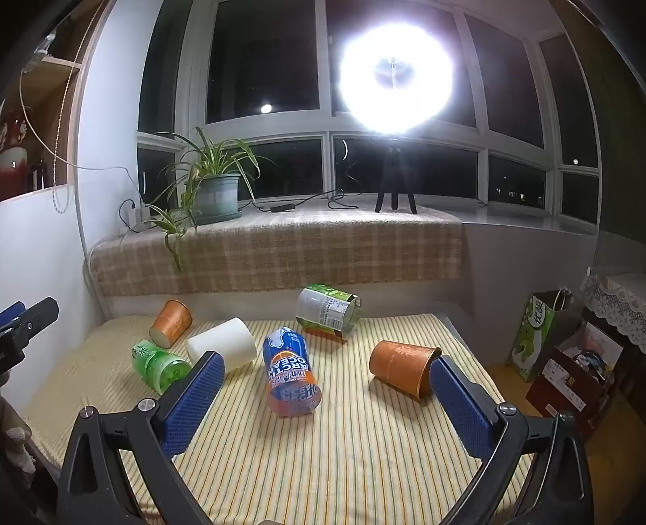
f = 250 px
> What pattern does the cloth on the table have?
The tablecloth has thin stripes.
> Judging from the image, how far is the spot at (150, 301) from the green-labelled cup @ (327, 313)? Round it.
My estimate is 42 cm.
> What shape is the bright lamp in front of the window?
A round ring
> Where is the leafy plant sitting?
It is in a pot on the windowsill.
